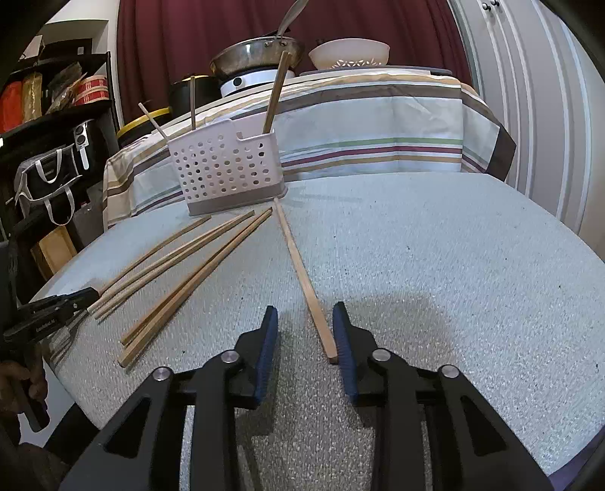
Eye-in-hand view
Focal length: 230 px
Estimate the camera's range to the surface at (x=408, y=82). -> 35.5 centimetres.
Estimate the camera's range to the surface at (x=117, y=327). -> 15.0 centimetres.
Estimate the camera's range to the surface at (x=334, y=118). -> 43.8 centimetres.
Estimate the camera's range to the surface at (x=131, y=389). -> 9.6 centimetres.
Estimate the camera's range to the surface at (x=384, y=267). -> 16.1 centimetres.
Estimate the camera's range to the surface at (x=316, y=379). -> 9.9 centimetres.
